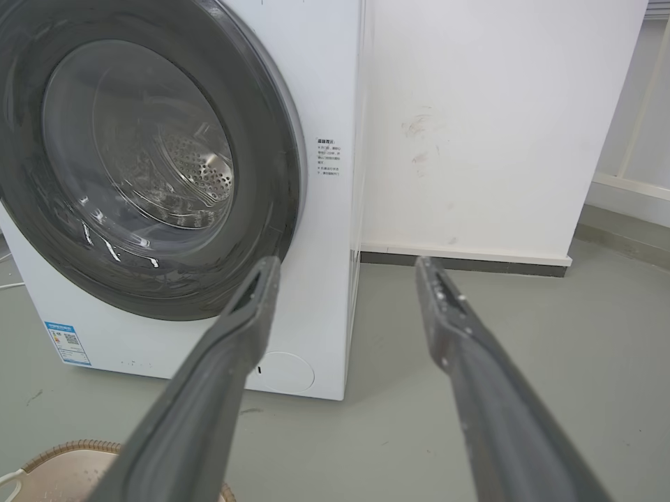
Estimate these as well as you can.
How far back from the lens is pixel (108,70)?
Approximately 18.3 inches.
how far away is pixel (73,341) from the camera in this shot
It's about 28.3 inches away.
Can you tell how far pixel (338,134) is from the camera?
The depth is 17.4 inches.
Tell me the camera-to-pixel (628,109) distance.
It's roughly 50.5 inches from the lens.
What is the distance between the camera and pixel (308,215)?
The depth is 19.6 inches.
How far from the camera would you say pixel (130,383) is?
Looks like 29.8 inches.
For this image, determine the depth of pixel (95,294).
23.0 inches, roughly.
